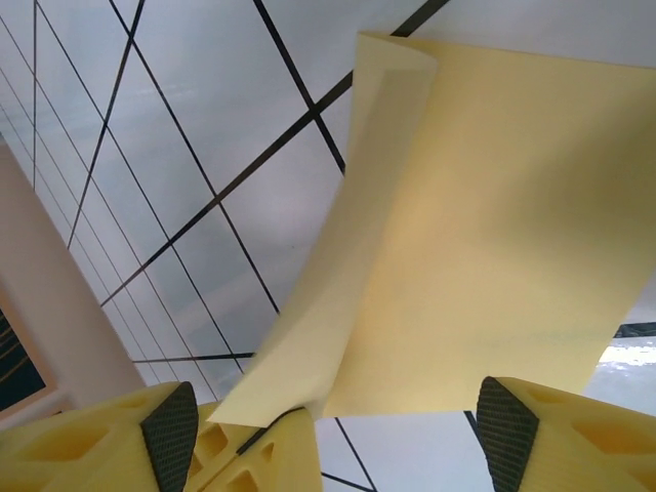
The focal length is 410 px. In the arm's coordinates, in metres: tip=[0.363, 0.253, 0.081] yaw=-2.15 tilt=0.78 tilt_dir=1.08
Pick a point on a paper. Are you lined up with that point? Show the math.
Paper: at (461, 236)
Going straight down, the gripper lands at: (474, 280)
Offset right in the picture ≈ -0.006 m
Offset up in the picture ≈ 0.015 m
Picture right, in the arm's axes = (cos(yaw), sin(yaw)) = (cos(-2.15), sin(-2.15)) = (-0.547, -0.837)
Picture up, in the arm's axes = (-sin(yaw), cos(yaw)) = (0.837, -0.547)
Move = offset right × picture right + offset up × picture up = -0.006 × (-0.547, -0.837) + 0.015 × (0.837, -0.547) = (0.016, -0.003) m
Goal = tip + move = (0.363, 0.253) + (0.016, -0.003) = (0.379, 0.250) m
Distance to move = √(0.016² + (-0.003)²) = 0.016 m
Lined up (within 0.02 m)? 0.016 < 0.02, so yes
